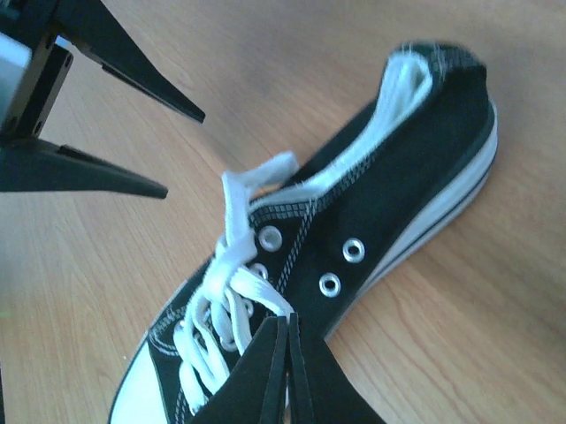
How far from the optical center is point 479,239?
0.151 meters

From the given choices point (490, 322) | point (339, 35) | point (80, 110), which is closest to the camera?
point (490, 322)

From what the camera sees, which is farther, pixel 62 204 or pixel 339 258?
pixel 62 204

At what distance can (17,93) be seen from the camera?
0.139m

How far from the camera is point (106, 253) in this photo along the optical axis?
294mm

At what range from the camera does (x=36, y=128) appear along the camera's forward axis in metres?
0.185

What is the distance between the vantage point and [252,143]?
241mm

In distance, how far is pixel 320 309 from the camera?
0.145 meters

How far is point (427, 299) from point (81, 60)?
1.653 feet

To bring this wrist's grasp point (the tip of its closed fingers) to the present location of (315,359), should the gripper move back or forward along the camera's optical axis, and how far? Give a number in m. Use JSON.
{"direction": "back", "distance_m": 0.029}

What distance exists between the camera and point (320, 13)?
0.243 metres

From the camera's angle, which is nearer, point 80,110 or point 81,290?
point 81,290

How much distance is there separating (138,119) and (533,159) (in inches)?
12.34

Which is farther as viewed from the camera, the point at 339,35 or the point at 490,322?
the point at 339,35

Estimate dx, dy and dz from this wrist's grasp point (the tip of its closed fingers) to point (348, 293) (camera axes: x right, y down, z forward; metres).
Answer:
(0.026, 0.000, 0.048)

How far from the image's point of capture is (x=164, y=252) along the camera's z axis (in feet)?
0.838

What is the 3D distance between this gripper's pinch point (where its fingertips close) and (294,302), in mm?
53

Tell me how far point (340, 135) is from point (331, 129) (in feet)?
0.146

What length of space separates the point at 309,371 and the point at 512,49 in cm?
18.4

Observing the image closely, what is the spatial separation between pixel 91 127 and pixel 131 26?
5.11 inches

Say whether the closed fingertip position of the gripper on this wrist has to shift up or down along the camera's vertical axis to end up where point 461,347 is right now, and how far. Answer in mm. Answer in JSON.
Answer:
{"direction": "down", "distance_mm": 23}

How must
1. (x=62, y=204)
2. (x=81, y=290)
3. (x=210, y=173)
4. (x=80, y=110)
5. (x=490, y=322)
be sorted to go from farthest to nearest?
1. (x=80, y=110)
2. (x=62, y=204)
3. (x=81, y=290)
4. (x=210, y=173)
5. (x=490, y=322)

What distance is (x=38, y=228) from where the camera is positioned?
375mm

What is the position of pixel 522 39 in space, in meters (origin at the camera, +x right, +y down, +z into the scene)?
(0.116, -0.083, 0.166)

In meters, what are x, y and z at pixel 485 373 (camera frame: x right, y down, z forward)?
(0.080, 0.065, 0.136)

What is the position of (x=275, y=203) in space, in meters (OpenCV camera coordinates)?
(-0.003, -0.003, 0.147)

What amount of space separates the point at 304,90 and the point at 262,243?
5.08 inches
